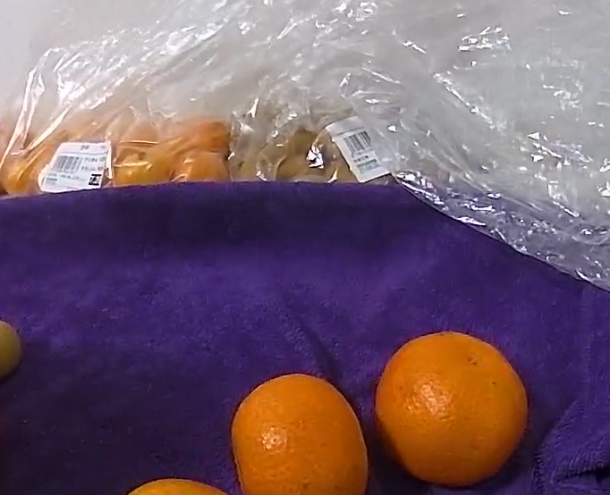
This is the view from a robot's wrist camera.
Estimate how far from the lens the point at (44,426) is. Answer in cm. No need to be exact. roughly 17 cm
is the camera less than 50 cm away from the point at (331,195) yes
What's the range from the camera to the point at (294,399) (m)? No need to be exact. roughly 0.13 m
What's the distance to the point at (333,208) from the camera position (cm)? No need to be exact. roughly 24 cm
